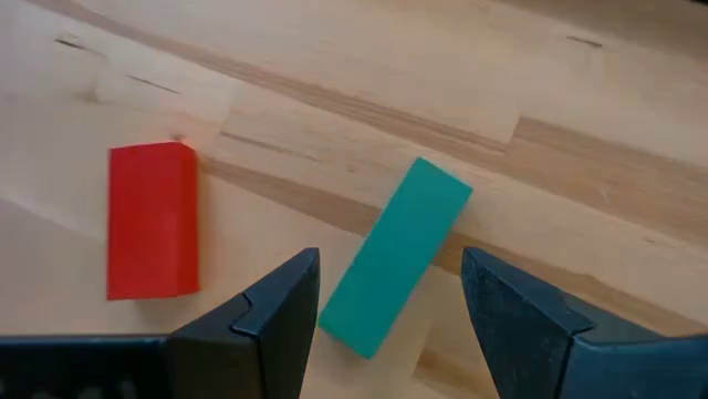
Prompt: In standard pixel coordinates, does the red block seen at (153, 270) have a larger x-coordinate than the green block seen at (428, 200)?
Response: No

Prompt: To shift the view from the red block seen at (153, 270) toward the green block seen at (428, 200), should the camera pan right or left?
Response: Right

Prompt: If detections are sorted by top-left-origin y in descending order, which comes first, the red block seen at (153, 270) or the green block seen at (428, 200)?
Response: The red block

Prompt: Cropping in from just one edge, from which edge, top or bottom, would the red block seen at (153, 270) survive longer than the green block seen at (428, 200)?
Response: Top

